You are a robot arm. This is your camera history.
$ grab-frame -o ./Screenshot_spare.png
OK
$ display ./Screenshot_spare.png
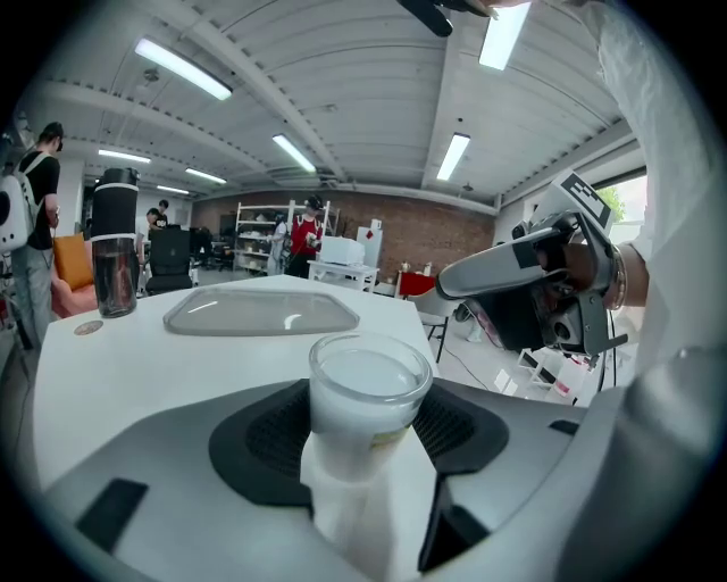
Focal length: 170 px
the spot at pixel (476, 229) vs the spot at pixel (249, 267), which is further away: The spot at pixel (249, 267) is the farther one.
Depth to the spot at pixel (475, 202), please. It's about 3.09 m away.
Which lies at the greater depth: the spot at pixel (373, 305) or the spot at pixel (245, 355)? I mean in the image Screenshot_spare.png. The spot at pixel (373, 305) is further away.
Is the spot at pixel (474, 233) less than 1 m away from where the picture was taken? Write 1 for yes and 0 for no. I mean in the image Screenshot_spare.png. 0
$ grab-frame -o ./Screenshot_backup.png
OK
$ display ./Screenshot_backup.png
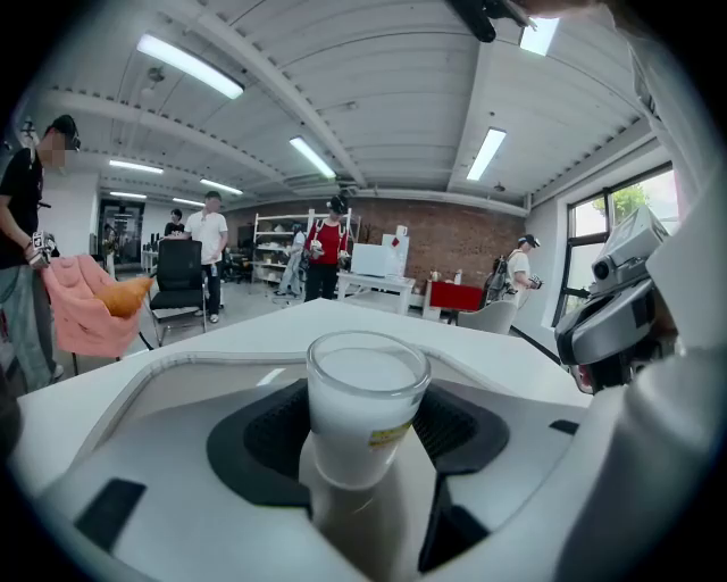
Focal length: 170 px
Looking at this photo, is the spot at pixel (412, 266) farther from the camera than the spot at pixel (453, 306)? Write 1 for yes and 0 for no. 1
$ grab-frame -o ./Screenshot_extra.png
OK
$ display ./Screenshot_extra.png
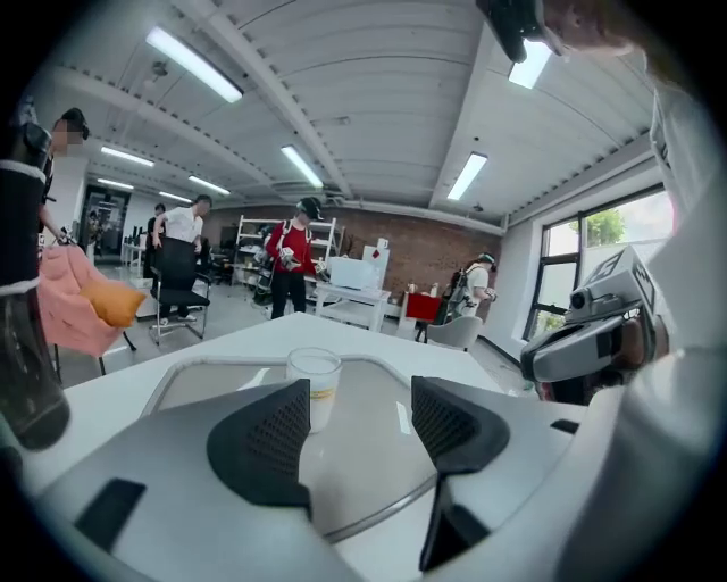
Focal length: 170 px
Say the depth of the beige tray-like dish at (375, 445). Roughly 0.15 m.
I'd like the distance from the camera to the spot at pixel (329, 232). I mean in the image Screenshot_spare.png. Roughly 4.05 m from the viewpoint.
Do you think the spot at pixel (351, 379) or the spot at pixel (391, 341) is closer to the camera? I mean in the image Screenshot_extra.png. Pretty sure it's the spot at pixel (351, 379).
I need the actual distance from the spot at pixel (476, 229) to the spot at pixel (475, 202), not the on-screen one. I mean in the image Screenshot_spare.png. 0.66 m or so.
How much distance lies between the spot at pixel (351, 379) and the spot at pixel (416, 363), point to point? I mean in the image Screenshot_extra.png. ~0.18 m
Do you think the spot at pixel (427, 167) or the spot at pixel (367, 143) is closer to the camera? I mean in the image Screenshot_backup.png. Closer: the spot at pixel (367, 143)
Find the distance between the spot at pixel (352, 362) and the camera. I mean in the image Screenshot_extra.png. Roughly 0.33 m.
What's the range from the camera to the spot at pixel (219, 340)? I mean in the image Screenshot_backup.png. Approximately 0.20 m.
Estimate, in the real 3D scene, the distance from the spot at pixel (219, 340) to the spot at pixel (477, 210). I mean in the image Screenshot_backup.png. About 4.44 m.
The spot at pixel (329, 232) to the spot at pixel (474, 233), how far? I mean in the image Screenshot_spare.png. Best guess: 3.48 m.
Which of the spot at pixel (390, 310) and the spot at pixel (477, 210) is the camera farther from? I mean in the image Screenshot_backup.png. The spot at pixel (477, 210) sits farther back.
